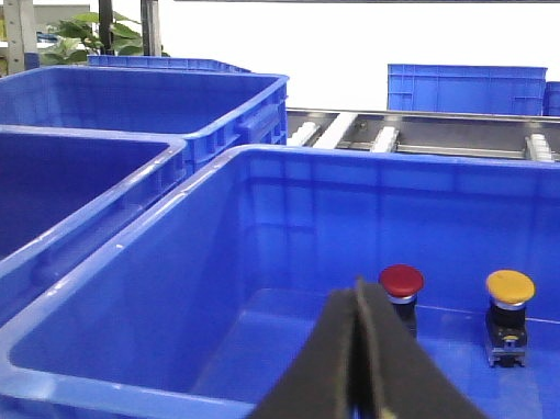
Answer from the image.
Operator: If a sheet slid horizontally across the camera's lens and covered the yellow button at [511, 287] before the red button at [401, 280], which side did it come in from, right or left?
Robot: Right
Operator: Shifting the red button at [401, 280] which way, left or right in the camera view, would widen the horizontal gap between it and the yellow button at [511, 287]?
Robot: Left
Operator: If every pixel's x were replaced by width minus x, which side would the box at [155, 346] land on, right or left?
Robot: Right
